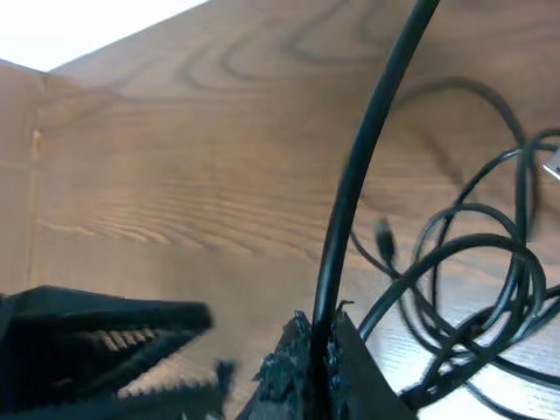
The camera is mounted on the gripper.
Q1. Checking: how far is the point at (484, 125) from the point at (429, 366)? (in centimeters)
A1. 21 centimeters

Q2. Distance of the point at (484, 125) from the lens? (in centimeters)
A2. 31 centimeters

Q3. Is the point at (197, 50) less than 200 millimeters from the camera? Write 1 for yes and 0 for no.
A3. 0

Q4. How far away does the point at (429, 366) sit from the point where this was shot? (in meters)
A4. 0.32 meters

